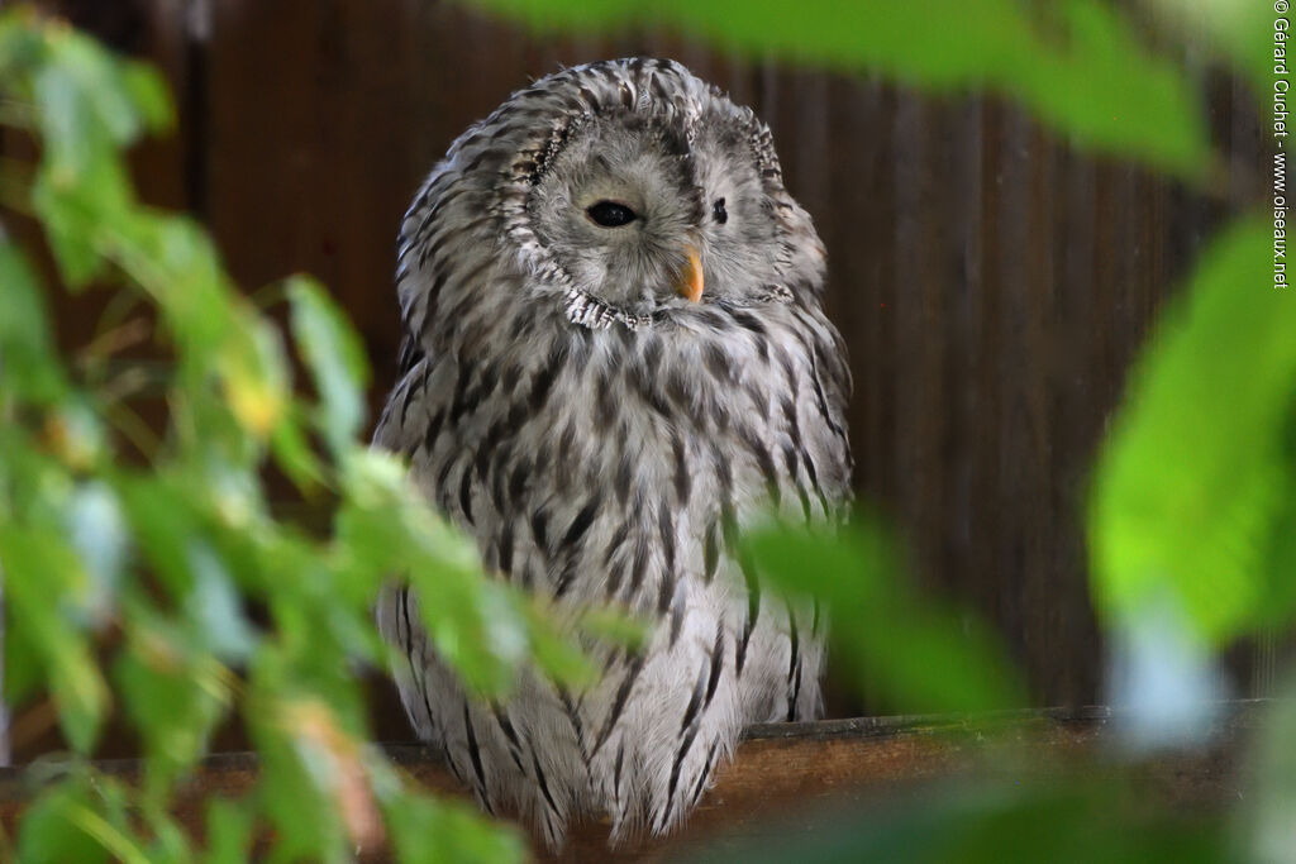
Checking pixel column 1195, row 328 against pixel column 62, row 578, the one with less depth is pixel column 1195, row 328.
Checking pixel column 34, row 452 against the green leaf at column 887, row 623, the one with less depth is the green leaf at column 887, row 623.
The image puts pixel column 218, row 604 at a depth of 36.4 inches.
Pixel column 218, row 604 and the green leaf at column 887, row 623 sit about 12.8 inches from each other.
